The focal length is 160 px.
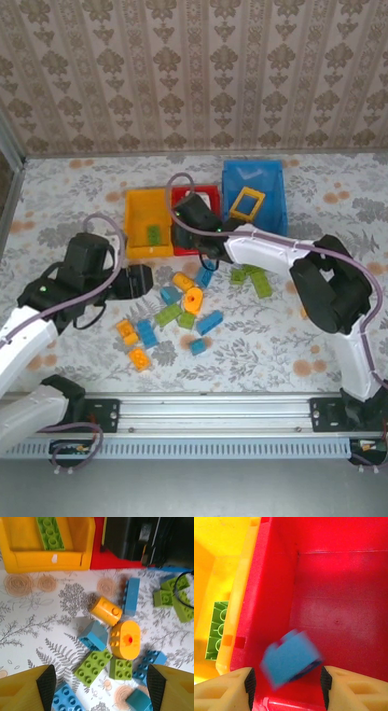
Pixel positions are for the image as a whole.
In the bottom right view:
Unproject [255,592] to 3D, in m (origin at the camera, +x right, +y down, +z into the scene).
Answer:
(-0.023, -0.014, 0.100)

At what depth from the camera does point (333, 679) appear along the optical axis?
0.073 metres

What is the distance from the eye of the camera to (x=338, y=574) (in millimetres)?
170

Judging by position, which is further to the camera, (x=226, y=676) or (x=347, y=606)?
(x=347, y=606)

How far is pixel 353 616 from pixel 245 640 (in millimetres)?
108

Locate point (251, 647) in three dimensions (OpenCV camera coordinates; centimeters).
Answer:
(-2.4, 2.1, 9.7)

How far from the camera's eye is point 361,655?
145 millimetres

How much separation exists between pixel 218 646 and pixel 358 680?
0.451ft

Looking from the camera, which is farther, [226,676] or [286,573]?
[286,573]

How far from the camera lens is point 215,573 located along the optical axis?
210mm

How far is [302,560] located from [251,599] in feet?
0.347

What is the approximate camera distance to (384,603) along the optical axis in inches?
5.93

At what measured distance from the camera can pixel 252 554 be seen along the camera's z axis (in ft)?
0.357

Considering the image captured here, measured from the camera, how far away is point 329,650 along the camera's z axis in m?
0.152

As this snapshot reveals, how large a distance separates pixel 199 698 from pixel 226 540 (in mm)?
176

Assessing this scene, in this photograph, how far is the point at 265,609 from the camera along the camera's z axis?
11.2 cm

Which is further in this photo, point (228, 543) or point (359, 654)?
point (228, 543)

